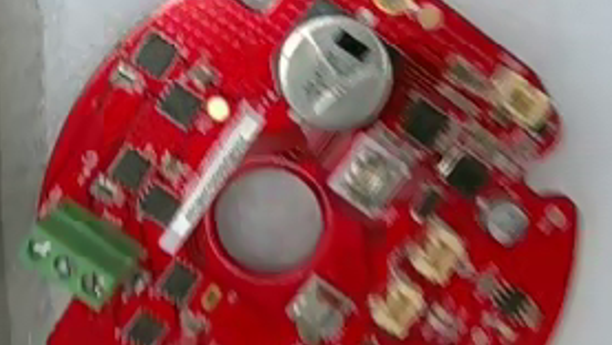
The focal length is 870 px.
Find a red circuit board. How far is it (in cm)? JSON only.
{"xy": [473, 339], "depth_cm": 15.4}
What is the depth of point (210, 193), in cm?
14.6
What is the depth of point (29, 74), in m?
0.14
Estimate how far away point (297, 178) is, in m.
0.15
